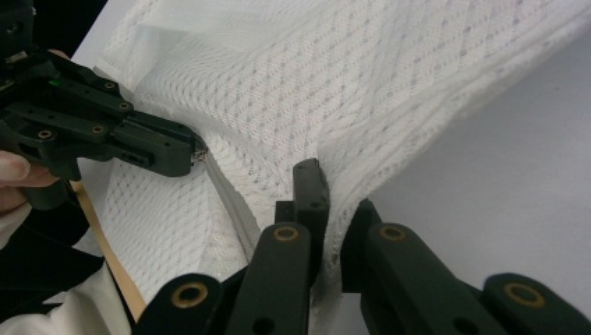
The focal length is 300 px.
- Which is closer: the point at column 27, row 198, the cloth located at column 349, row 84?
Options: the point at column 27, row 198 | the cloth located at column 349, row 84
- the cloth located at column 349, row 84
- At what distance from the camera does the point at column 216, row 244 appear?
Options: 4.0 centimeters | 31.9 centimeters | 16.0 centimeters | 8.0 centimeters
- 16.0 centimeters
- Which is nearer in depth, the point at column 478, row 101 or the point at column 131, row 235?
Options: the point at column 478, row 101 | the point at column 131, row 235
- the point at column 478, row 101
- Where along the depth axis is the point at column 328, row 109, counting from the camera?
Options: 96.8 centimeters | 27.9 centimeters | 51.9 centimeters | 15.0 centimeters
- 15.0 centimeters
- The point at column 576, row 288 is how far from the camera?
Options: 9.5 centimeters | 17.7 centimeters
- 9.5 centimeters
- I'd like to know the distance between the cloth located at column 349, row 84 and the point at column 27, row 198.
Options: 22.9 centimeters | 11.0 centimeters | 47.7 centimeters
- 22.9 centimeters
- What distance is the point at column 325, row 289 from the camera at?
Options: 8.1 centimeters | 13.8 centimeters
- 8.1 centimeters
